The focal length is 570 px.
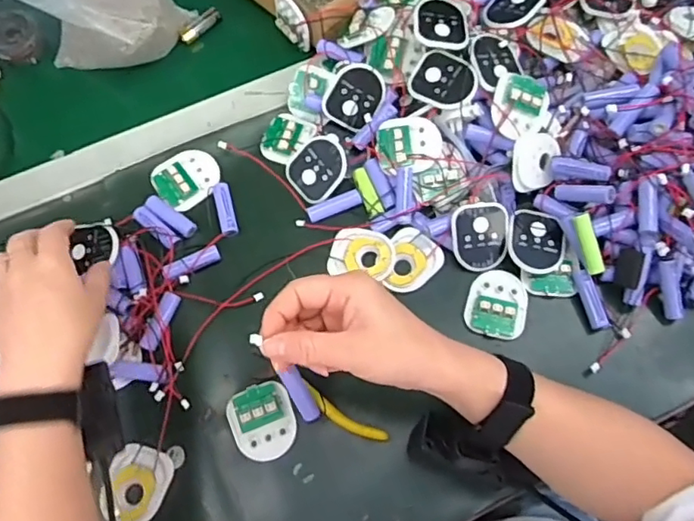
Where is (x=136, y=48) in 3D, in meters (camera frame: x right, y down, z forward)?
(-0.194, -0.196, 0.534)

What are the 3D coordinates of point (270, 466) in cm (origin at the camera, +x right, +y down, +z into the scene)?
(-5.8, 15.9, 44.0)

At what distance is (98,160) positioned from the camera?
0.551 meters

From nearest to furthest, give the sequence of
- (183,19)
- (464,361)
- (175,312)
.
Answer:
1. (464,361)
2. (175,312)
3. (183,19)

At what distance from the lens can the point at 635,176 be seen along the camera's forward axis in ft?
1.526

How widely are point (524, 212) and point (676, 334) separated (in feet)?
0.517

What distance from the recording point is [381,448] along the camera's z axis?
446 millimetres

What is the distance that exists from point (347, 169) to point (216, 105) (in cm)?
15.1

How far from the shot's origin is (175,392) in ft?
1.504

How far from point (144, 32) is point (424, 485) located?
462mm

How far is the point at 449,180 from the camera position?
19.74 inches

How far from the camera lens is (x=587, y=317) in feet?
1.519

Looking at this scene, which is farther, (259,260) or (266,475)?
(259,260)

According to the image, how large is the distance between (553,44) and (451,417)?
35.4 centimetres

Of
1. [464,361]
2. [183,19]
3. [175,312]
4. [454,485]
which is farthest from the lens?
[183,19]

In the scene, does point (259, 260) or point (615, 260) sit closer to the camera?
point (615, 260)

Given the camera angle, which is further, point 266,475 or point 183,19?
point 183,19

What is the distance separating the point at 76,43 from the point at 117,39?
6.9cm

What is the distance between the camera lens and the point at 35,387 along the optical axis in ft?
1.177

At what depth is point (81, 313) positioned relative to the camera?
39.5 centimetres

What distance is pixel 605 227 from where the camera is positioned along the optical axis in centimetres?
45.8

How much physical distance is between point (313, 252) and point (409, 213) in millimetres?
91

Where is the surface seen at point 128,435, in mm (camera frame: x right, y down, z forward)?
(-175, 140, 465)
